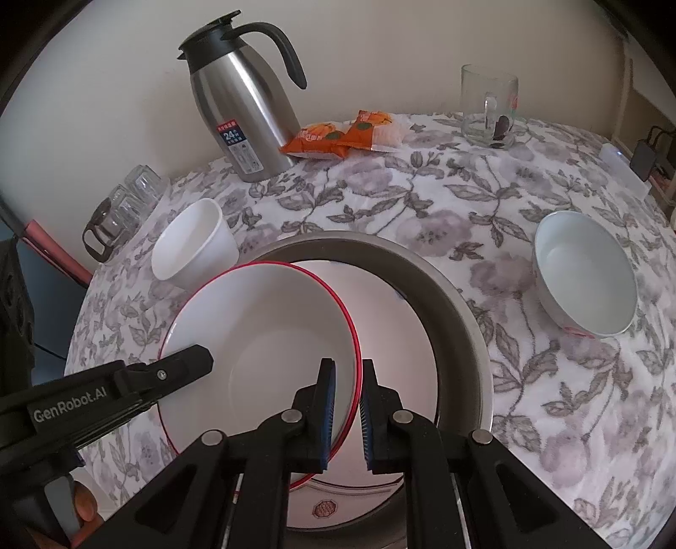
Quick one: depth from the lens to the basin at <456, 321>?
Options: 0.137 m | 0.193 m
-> 0.137 m
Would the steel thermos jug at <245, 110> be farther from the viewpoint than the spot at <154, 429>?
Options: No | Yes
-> Yes
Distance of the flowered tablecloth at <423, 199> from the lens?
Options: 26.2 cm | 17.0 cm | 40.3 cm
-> 26.2 cm
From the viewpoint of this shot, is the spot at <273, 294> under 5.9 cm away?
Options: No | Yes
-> No
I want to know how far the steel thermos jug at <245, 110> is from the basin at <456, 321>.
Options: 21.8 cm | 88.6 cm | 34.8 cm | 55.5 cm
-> 34.8 cm
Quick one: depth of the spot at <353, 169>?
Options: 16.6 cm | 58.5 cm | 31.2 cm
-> 31.2 cm
